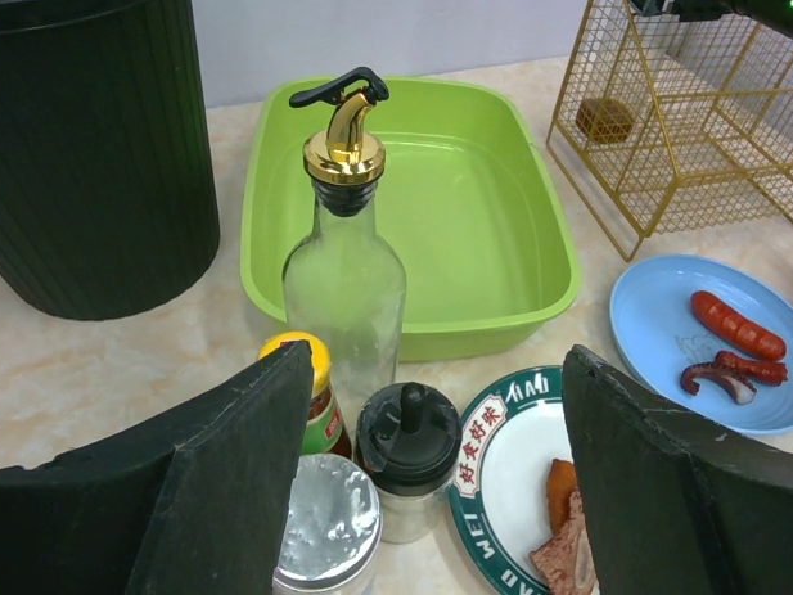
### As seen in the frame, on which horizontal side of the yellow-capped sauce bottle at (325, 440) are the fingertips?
right

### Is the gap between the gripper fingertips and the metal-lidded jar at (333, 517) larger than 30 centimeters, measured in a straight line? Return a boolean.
false

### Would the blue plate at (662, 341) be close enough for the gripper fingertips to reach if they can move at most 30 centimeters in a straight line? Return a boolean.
false

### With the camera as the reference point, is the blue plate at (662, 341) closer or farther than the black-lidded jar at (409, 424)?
farther

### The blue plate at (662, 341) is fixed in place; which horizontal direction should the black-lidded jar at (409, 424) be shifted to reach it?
right

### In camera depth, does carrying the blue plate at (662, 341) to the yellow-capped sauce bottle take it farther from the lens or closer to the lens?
closer

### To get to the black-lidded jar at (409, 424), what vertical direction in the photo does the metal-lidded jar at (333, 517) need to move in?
up

